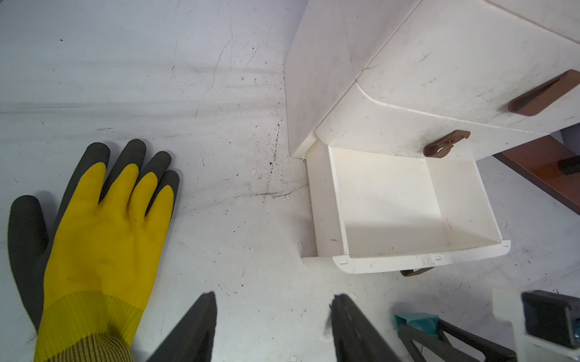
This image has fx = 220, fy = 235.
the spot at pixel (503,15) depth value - 12.2 centimeters
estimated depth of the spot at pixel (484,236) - 32.1 centimeters
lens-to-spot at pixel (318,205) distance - 28.0 centimeters
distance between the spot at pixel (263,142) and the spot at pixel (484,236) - 33.6 centimeters
